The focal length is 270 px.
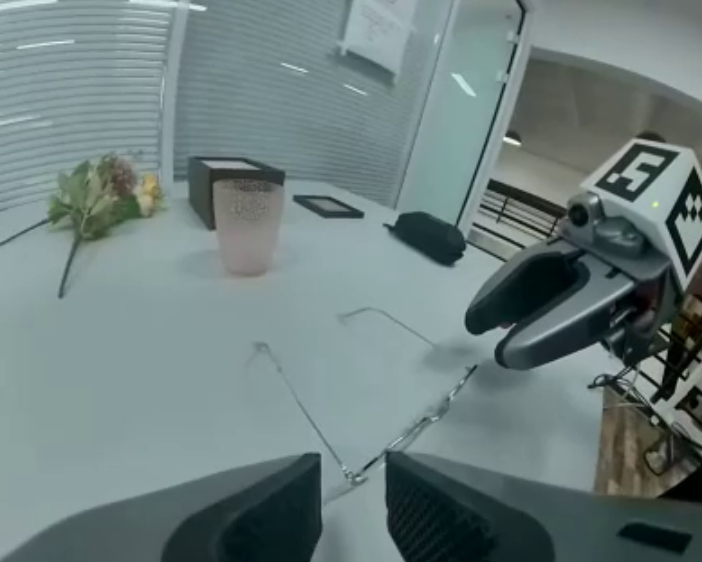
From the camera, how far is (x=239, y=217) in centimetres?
26.6

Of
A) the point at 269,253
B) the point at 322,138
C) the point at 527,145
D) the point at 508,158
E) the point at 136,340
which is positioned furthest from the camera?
the point at 508,158

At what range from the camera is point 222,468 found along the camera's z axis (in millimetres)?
117

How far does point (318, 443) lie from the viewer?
0.145 m

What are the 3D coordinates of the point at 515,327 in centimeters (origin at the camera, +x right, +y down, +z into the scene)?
(10.8, 2.8, 16.1)

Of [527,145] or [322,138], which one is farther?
[527,145]

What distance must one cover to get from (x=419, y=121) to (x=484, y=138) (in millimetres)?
1014

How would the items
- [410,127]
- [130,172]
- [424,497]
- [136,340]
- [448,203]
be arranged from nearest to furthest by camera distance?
[424,497], [136,340], [130,172], [410,127], [448,203]

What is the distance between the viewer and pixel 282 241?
16.79 inches

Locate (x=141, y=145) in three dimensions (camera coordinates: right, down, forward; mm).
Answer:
(-553, -383, 607)

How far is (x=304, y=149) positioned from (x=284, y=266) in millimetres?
779

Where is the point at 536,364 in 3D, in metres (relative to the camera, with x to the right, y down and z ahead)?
(0.119, 0.050, 0.148)

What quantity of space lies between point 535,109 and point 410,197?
4.337 m

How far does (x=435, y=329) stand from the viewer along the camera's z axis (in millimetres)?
290

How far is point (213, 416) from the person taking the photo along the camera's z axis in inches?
5.71

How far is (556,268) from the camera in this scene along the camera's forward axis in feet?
0.616

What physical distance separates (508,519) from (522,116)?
579.0cm

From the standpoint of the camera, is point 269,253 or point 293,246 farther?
point 293,246

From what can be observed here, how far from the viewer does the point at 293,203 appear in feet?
2.188

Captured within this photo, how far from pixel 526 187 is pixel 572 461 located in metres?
5.860

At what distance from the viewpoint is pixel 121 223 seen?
1.271 ft

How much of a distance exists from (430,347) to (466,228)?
2.329m

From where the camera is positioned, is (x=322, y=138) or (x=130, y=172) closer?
(x=130, y=172)
